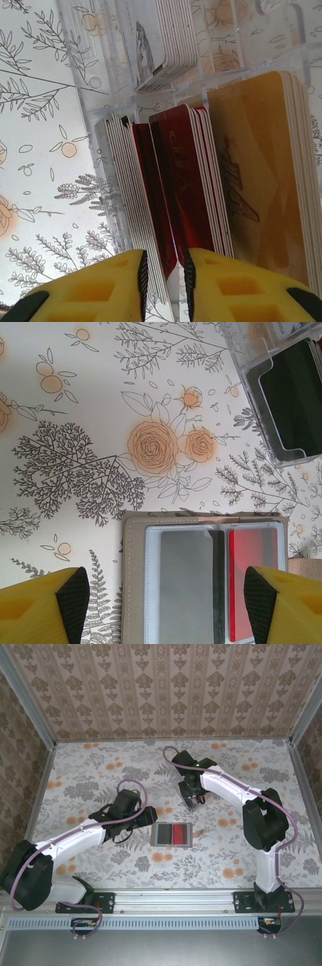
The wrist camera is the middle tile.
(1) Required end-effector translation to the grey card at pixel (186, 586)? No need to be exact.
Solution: 1 in to the right, 3 in down and 2 in forward
